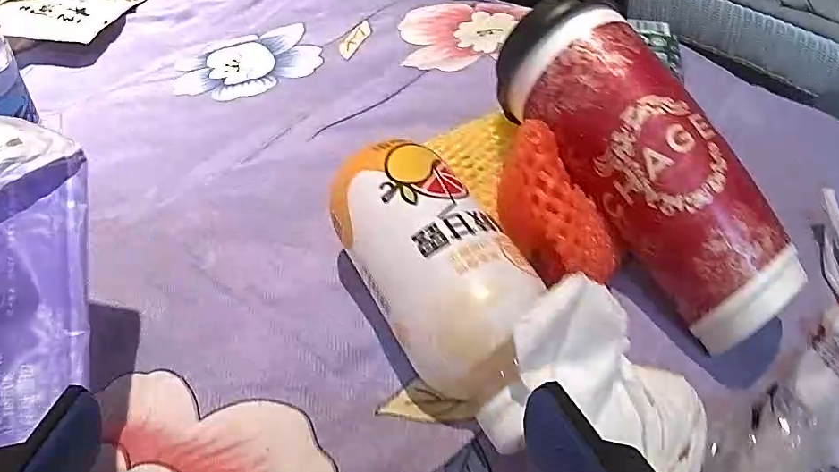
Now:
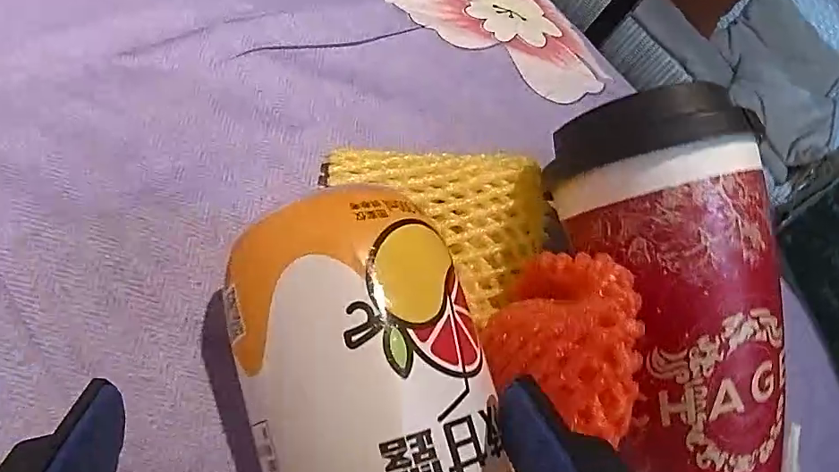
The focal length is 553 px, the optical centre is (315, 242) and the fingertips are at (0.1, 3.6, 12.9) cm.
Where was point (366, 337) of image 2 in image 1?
[392, 195]
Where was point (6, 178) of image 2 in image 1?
[200, 234]
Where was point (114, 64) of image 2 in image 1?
[242, 167]
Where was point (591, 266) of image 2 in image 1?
[523, 132]
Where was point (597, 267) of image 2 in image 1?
[526, 130]
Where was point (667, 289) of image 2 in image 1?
[578, 120]
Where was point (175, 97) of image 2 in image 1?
[284, 168]
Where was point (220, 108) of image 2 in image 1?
[312, 164]
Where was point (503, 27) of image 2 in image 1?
[487, 43]
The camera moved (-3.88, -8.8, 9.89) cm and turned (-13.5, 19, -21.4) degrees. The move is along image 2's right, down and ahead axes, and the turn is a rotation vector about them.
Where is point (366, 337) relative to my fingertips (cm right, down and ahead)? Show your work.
Match in image 1: (392, 195)
Lens distortion: small
Corrected for the turn = (392, 195) rotated by (13.5, -19, 21.4) degrees = (248, 58)
Disparity in y = 58 - 337 = -279 px
Pixels from centre = 58 - 242 = -184 px
Depth = (focal length * move down - pixels from centre * move ahead) / disparity = (553 * (-8.8) - (-184) * 9.89) / (-279) = (-4866.4 - (-1819.76)) / (-279) = -3046.64 / (-279) = 10.9 cm
Right of the camera = (x - centre x) * depth / focal length = (366 - 315) * 10.9 / 553 = 1.0 cm
Down from the camera = (y - centre y) * depth / focal length = (337 - 242) * 10.9 / 553 = 1.9 cm
From the fingertips = (right, down, depth) - fingertips = (1.0, 1.9, 10.9) - (0.1, 3.6, 12.9) = (0.9, -1.7, -2.0) cm
Between the fingers? no
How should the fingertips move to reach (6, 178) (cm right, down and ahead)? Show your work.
Match in image 1: (200, 234)
Lens distortion: large, but it mostly cancels out here
Corrected for the turn = (200, 234) rotated by (13.5, -19, 21.4) degrees = (20, 4)
Disparity in y = 4 - 178 = -174 px
Pixels from centre = 4 - 242 = -238 px
Depth = (focal length * move down - pixels from centre * move ahead) / disparity = (553 * (-8.8) - (-238) * 9.89) / (-174) = (-4866.4 - (-2353.82)) / (-174) = -2512.58 / (-174) = 14.4 cm
Right of the camera ≈ -9.1 cm
Down from the camera ≈ -1.9 cm
From the fingertips = (right, down, depth) - fingertips = (-9.1, -1.9, 14.4) - (0.1, 3.6, 12.9) = (-9.2, -5.5, 1.5) cm
Between the fingers? no
